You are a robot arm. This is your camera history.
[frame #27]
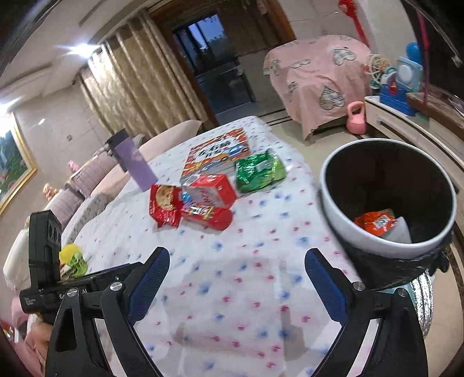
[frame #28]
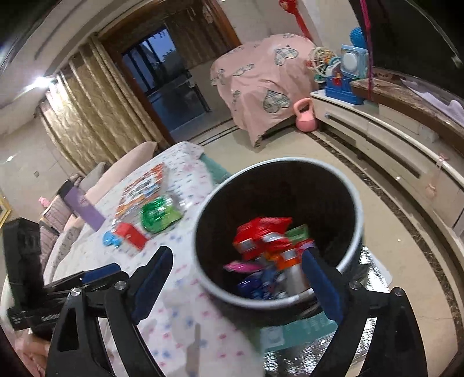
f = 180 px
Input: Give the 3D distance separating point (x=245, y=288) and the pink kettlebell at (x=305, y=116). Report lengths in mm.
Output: 1329 mm.
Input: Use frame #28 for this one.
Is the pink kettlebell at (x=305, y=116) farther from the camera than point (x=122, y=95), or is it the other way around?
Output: Point (x=122, y=95).
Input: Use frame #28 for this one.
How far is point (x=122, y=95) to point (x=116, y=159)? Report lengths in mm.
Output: 921 mm.
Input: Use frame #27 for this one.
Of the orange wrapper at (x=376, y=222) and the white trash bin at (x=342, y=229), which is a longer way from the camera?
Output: The orange wrapper.
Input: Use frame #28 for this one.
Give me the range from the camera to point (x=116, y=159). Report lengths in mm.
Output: 2080 mm.
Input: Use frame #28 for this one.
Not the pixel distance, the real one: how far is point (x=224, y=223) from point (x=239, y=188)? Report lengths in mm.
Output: 58 mm.
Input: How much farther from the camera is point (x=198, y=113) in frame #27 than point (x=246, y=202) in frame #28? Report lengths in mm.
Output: 1770 mm.
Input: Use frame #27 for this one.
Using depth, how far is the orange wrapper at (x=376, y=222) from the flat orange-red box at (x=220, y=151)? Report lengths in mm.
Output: 345 mm.
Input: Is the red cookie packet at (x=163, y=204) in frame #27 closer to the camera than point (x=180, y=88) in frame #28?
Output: Yes.
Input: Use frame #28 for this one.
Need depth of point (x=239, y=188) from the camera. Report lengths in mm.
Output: 273 mm.
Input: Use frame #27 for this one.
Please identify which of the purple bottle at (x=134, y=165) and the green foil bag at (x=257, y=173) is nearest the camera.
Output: The green foil bag.
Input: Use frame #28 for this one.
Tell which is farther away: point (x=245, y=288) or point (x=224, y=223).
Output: Point (x=224, y=223).
